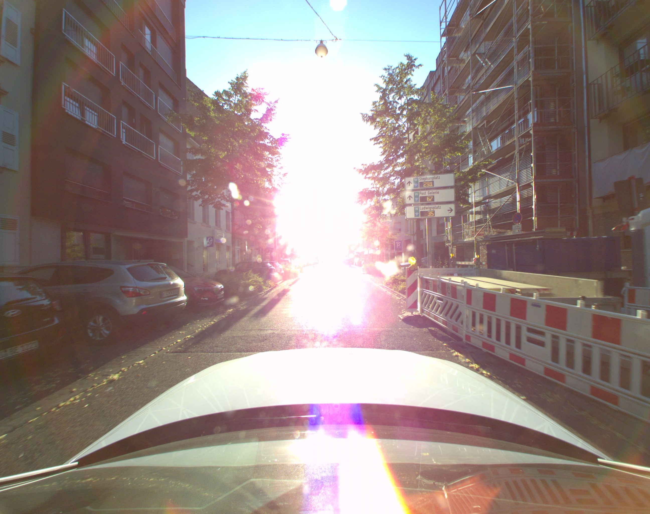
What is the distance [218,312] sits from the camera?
7.23 meters

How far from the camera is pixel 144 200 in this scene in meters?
13.4

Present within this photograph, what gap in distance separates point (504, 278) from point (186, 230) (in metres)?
18.1

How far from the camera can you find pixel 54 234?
9.05 m

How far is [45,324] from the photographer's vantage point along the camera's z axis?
355 centimetres

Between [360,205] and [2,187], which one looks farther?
[360,205]

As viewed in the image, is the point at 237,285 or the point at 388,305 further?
the point at 237,285

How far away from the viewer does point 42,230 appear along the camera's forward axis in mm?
8707

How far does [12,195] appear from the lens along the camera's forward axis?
25.9 ft

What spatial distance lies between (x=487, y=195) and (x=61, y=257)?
18.6 m

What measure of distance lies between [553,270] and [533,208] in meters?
6.37

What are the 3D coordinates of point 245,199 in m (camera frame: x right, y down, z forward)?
(-4.26, -2.79, 12.31)

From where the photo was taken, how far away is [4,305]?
3059mm

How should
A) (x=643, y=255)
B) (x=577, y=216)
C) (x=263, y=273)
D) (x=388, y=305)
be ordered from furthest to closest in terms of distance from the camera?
(x=263, y=273)
(x=577, y=216)
(x=388, y=305)
(x=643, y=255)

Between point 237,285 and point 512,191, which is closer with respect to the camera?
point 237,285

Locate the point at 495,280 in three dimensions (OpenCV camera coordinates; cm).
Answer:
(353, 52, 518)

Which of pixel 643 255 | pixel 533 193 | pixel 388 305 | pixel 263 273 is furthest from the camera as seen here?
pixel 263 273

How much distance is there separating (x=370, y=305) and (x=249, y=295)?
17.3ft

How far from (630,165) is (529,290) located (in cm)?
720

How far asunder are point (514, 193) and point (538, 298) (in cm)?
1007

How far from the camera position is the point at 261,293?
35.9 ft

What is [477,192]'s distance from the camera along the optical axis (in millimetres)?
14327

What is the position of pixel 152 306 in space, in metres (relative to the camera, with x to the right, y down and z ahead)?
(-3.59, 1.02, 4.94)
